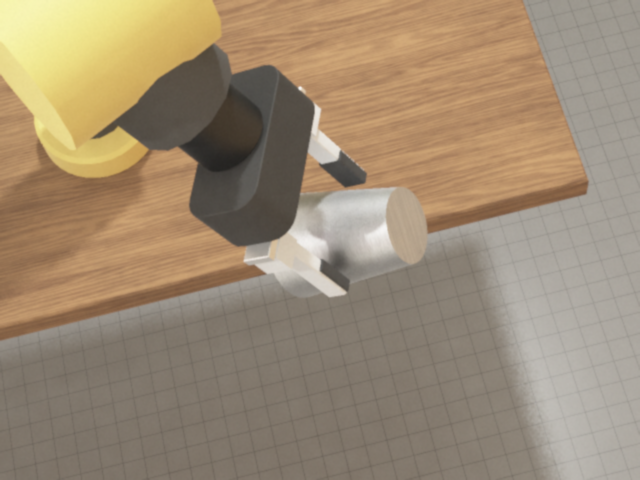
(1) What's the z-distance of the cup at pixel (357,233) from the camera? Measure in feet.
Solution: 2.7 feet.
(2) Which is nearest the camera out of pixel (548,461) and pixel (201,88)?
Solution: Pixel (201,88).
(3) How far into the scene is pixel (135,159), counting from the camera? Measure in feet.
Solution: 4.3 feet.
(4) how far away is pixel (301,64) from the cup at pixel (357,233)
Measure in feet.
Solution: 1.8 feet.
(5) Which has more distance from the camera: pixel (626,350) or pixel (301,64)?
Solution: Pixel (626,350).
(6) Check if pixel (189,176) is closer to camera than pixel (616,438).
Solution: Yes.
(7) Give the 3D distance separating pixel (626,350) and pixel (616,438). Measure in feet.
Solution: 0.5 feet.
